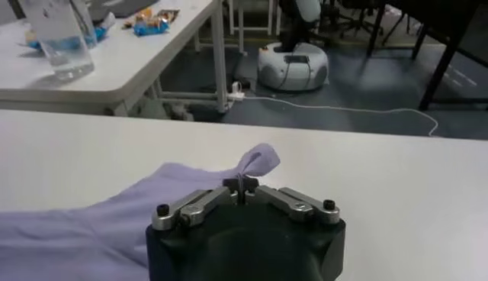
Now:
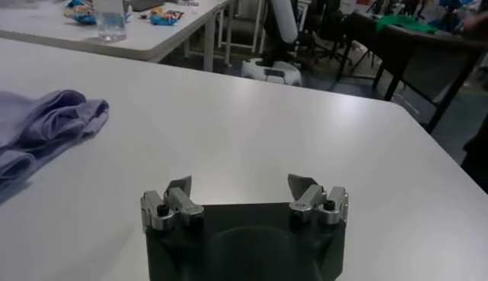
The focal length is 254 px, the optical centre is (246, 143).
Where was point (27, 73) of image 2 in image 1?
out of view
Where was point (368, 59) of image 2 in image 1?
[403, 23]
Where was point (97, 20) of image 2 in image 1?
[47, 52]
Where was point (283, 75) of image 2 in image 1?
[307, 61]
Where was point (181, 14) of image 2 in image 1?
[177, 12]
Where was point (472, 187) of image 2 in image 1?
out of view
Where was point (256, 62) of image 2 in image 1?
[274, 49]
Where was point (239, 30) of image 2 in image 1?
[251, 10]
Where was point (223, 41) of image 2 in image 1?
[235, 26]
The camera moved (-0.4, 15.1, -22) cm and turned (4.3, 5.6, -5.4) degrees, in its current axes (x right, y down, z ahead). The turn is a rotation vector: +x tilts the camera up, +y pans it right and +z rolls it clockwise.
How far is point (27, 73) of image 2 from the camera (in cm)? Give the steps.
Same point in image 1: out of view, so can't triangulate
Depth by eye ≈ 44.5 cm
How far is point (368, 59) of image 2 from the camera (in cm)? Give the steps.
Same point in image 1: (403, 23)
Lens distortion: small
Corrected for the turn = (403, 23) rotated by (-4.3, -5.6, 5.4) degrees = (375, 64)
Disparity in x = 375 − 368 = 7 px, too small to triangulate
Depth by eye ≈ 393.2 cm
